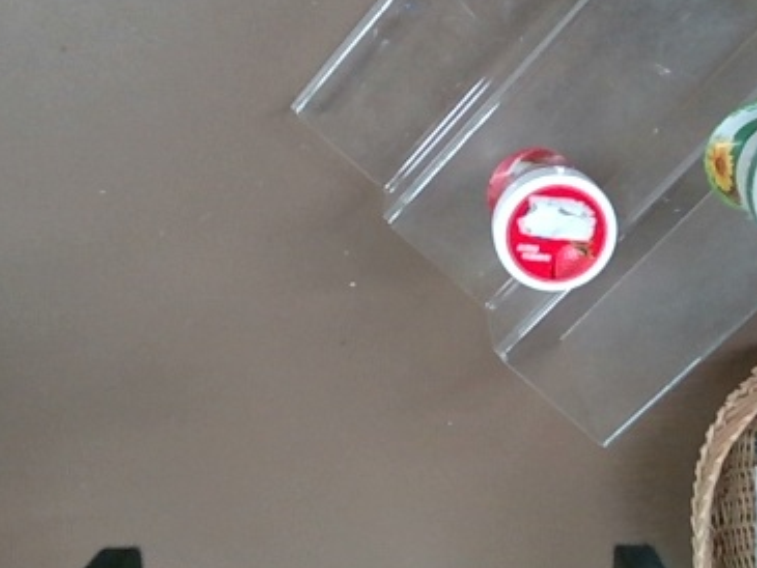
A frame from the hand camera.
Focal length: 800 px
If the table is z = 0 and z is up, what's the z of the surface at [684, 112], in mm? 0 mm
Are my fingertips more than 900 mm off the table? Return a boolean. false
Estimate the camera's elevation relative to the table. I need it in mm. 516 mm
